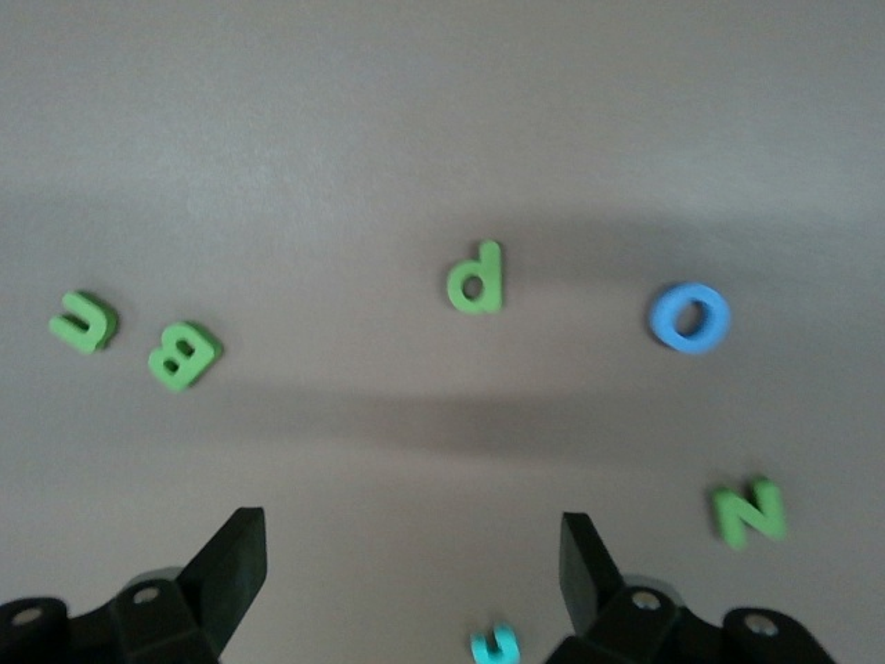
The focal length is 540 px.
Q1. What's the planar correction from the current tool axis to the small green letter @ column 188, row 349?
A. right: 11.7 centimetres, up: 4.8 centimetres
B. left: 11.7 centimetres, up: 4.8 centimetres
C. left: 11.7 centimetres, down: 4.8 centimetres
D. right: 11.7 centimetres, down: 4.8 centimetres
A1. B

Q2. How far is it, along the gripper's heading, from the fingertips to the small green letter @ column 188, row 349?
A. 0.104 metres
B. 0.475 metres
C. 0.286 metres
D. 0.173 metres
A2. A

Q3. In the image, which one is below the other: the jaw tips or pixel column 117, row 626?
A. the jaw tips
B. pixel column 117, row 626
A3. B

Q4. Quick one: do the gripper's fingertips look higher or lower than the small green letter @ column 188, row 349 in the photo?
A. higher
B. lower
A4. B

